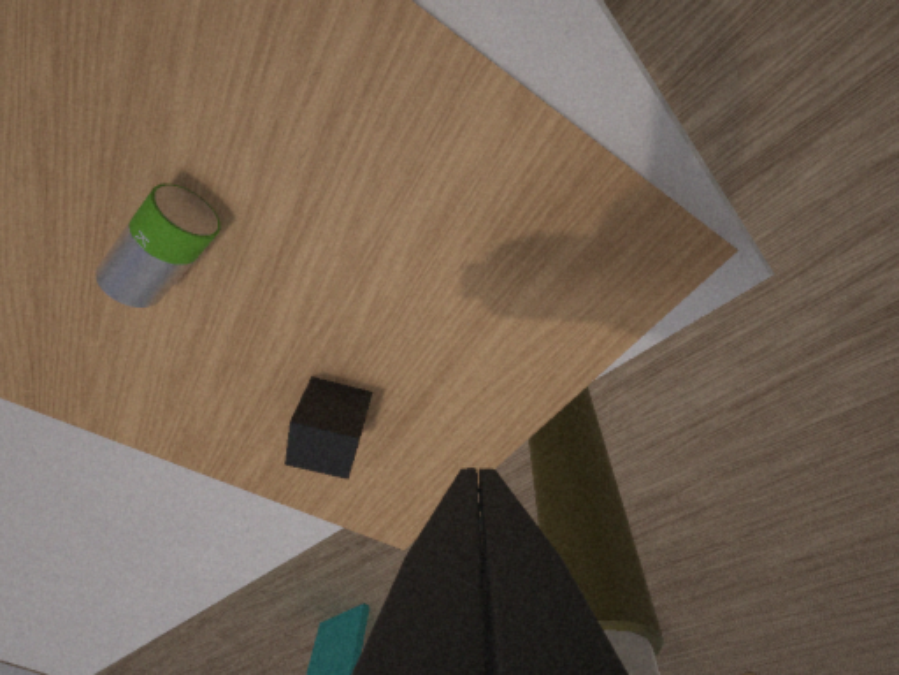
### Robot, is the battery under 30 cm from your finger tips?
yes

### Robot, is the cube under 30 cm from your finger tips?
yes

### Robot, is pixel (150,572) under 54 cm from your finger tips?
yes

